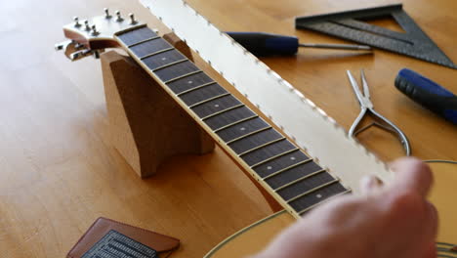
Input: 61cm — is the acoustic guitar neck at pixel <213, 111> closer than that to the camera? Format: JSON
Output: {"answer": false}
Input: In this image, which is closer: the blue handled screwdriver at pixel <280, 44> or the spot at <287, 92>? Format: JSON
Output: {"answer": "spot at <287, 92>"}
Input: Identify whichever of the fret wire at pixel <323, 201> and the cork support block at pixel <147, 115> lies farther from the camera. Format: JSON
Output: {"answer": "cork support block"}
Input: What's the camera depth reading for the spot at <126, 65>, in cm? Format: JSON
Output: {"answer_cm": 103.1}
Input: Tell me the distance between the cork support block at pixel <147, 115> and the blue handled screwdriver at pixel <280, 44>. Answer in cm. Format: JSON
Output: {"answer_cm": 27.9}
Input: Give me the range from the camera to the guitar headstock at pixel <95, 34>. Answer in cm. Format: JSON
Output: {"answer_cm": 108.5}
